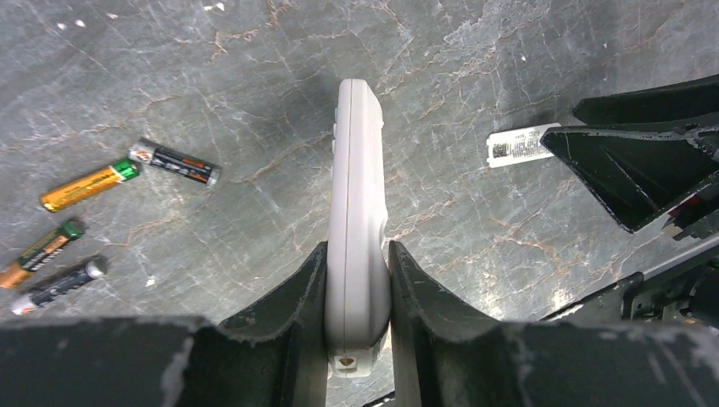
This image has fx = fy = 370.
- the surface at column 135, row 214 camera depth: 0.193 meters
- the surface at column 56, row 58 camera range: 0.163 meters
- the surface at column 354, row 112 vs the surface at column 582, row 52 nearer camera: the surface at column 354, row 112
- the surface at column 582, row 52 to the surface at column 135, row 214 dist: 0.303 meters
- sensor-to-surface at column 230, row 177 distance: 0.203 meters
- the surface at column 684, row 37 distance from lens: 0.283 meters
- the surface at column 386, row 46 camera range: 0.210 meters
